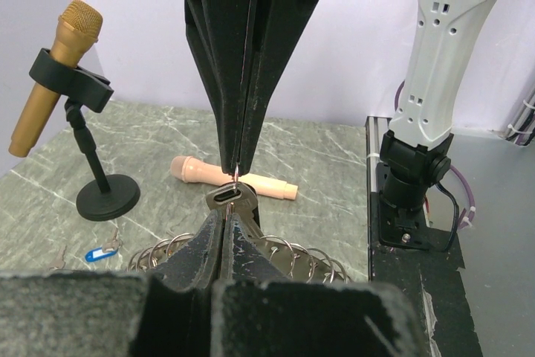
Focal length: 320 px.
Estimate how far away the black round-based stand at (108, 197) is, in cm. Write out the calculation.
True span ≈ 10.9 cm
Opposite edges: (77, 208), (138, 187)
Apparent span = √((138 - 77)² + (208 - 187)²) = 65 px
Distance = focal length × true span / apparent span = 320 × 10.9 / 65 = 53.7 cm
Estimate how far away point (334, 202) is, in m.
0.56
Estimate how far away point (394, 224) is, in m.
0.50
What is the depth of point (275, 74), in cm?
12.2
